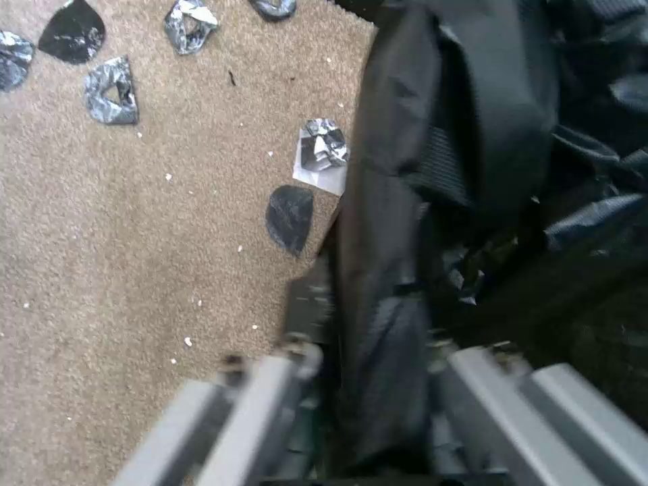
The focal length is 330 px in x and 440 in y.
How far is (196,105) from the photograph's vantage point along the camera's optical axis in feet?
1.190

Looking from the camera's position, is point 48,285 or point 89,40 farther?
point 89,40

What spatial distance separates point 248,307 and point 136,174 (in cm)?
15.2

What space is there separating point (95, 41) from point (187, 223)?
17.9 centimetres

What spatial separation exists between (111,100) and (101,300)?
0.511 feet

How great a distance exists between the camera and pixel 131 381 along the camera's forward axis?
293 mm

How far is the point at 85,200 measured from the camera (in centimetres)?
31.2

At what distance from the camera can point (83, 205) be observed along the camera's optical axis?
311 millimetres

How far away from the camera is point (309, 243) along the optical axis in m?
0.367

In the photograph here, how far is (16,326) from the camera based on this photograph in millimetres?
278

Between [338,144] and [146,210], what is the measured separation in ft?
0.720

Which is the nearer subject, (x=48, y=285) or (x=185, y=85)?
(x=48, y=285)

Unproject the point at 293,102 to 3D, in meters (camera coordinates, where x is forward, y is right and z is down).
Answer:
(0.399, -0.035, -0.131)

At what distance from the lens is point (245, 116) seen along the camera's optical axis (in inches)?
14.83

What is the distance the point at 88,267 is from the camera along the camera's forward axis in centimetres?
30.1

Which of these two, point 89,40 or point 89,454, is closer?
point 89,454

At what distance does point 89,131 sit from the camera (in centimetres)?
32.6

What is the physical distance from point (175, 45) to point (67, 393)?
28.5 cm

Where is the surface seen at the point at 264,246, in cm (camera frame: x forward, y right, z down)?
(35.1, -6.3, 0.0)

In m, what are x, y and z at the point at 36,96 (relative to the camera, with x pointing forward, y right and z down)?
(0.319, -0.281, -0.110)

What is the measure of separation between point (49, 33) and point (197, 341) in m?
0.283
